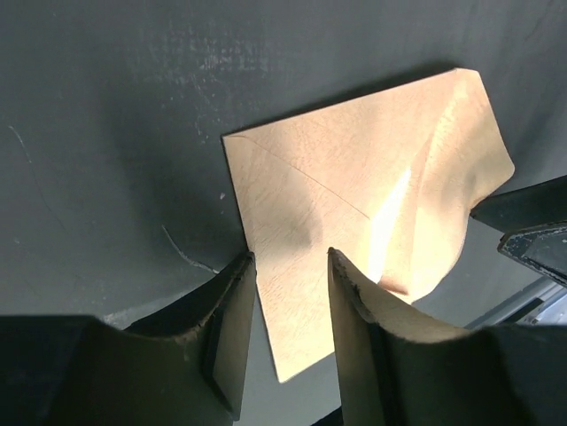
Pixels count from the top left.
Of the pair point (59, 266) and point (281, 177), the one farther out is point (281, 177).
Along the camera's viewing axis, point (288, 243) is 160 mm out.
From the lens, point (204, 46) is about 101 mm away.
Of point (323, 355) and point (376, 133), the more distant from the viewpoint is point (323, 355).
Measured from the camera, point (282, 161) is 136 mm away.
